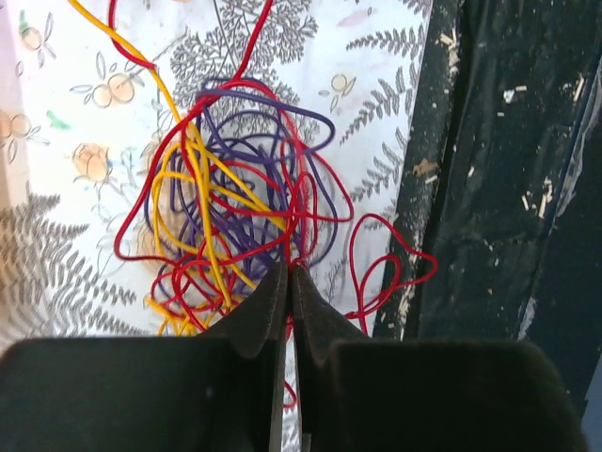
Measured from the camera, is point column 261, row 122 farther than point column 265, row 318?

yes

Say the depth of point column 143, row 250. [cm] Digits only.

19.3

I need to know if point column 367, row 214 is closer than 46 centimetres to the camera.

yes

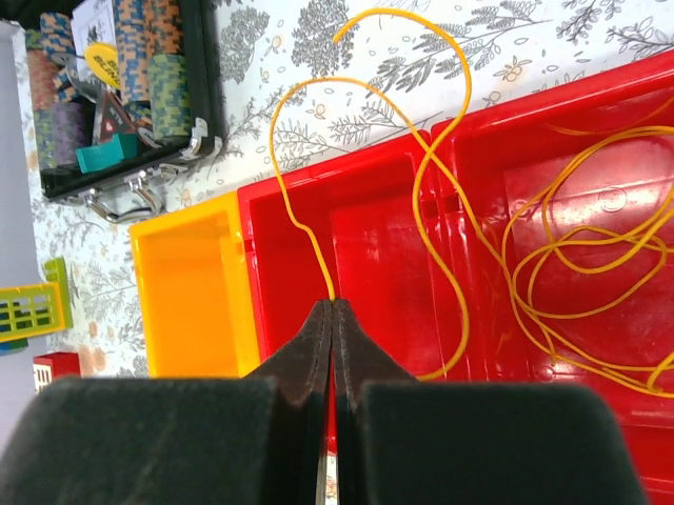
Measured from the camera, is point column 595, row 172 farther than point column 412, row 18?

no

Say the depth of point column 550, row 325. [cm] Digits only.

22.1

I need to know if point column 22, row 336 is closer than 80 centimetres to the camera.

yes

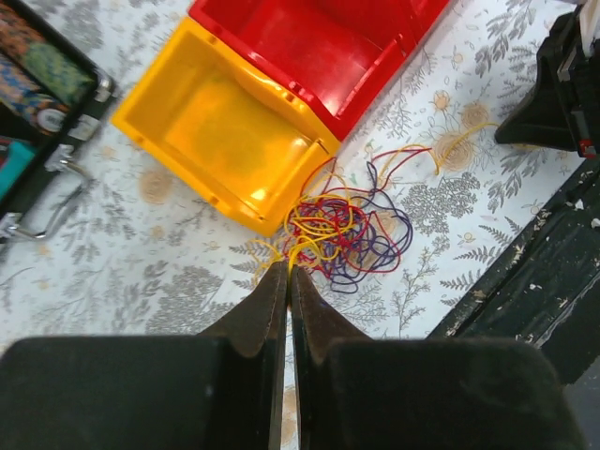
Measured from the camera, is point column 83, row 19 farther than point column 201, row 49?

yes

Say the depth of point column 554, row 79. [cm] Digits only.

27.5

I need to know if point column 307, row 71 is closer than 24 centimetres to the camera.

no

